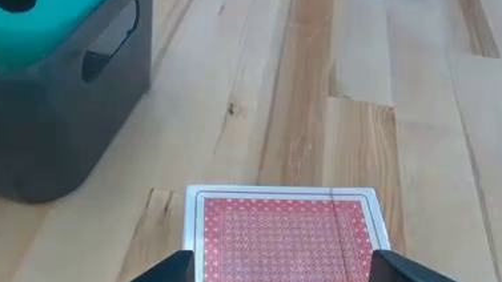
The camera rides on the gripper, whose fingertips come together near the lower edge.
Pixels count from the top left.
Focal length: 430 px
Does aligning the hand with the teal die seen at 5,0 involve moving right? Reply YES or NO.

NO.

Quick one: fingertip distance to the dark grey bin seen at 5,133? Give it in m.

Roughly 0.128 m.

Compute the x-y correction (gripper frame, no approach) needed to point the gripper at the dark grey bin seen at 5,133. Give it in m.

Left 0.106 m; up 0.021 m.

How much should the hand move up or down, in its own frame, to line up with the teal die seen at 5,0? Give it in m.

Up 0.069 m.

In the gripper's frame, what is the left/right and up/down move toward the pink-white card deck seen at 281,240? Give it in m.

Right 0.003 m; down 0.027 m.

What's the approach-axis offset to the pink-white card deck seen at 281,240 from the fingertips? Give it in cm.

Roughly 7.4 cm.

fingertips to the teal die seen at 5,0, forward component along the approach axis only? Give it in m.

Roughly 0.077 m.

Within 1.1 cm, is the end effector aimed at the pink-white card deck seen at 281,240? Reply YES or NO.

NO.

